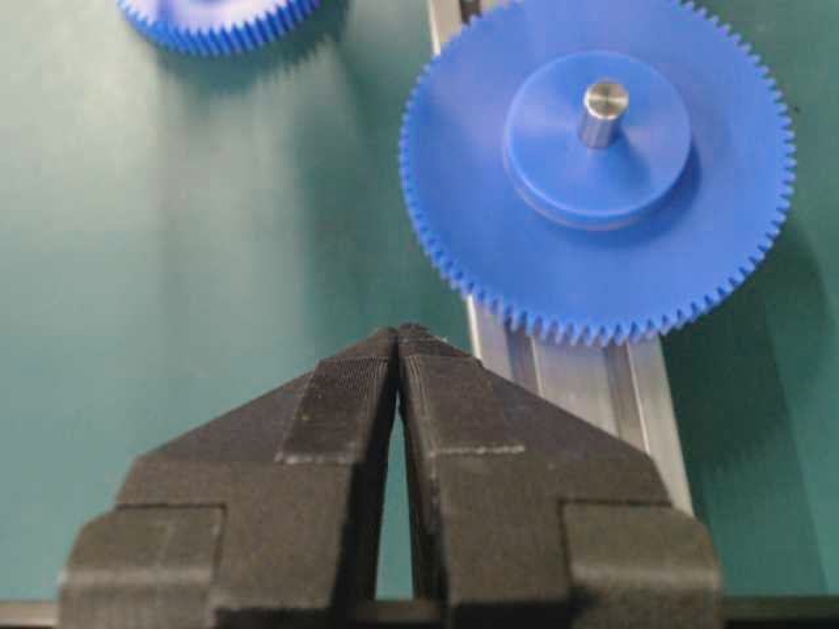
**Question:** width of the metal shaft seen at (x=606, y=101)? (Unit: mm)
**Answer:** 11 mm.

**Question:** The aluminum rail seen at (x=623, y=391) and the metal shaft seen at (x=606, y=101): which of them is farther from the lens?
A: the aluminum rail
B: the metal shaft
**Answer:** A: the aluminum rail

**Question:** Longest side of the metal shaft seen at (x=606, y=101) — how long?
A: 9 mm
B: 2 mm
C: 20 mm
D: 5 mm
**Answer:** C: 20 mm

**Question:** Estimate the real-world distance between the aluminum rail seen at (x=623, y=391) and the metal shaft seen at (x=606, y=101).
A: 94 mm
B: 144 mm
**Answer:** A: 94 mm

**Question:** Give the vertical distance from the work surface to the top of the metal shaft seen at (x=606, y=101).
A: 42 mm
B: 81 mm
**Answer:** B: 81 mm

